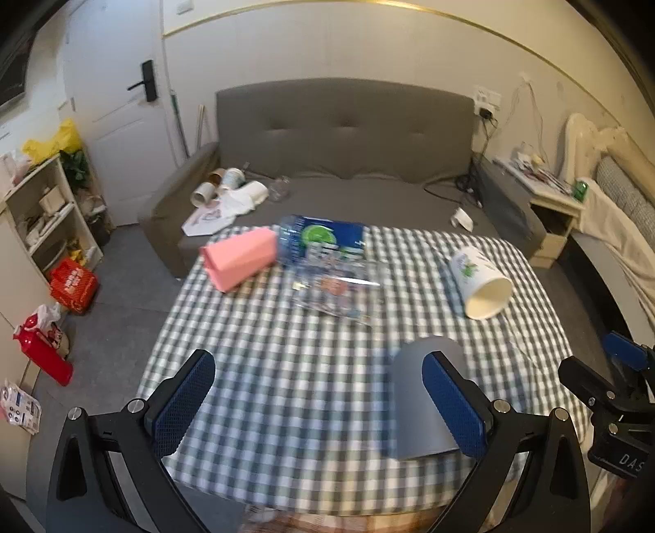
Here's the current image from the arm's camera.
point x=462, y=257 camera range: 0.286 metres
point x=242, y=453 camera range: 0.180 metres
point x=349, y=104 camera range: 0.823 metres
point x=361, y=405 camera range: 0.214 metres
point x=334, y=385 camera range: 0.229 metres
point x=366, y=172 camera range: 0.981 metres
